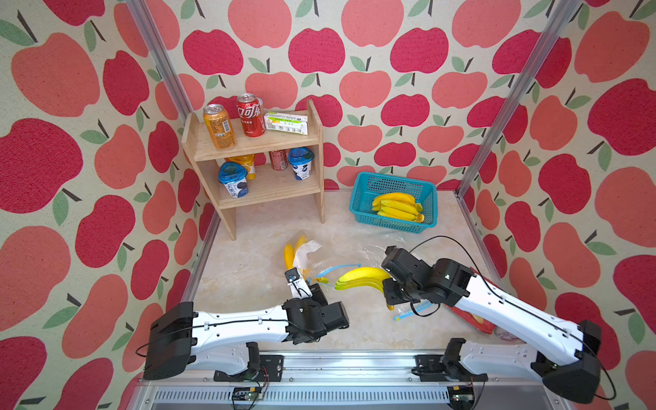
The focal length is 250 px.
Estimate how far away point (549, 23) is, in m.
0.74
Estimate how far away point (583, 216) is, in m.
0.66
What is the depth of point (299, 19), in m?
0.76
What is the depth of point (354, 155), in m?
1.13
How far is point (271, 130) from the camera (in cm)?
80.6
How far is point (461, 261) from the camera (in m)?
0.99
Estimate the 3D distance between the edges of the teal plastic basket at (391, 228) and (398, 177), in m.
0.26
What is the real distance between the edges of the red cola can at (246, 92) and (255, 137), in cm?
12.6
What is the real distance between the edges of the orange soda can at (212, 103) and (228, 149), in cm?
12.4
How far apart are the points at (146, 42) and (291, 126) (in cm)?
49.6
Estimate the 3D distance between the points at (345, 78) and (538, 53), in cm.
60.6
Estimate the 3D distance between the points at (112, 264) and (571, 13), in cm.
141.0
